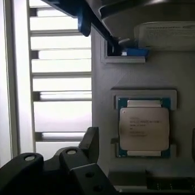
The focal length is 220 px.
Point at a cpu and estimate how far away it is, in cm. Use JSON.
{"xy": [143, 128], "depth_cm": 18.5}
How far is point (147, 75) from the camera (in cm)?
19.6
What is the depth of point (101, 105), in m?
0.20
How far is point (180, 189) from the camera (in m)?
0.18
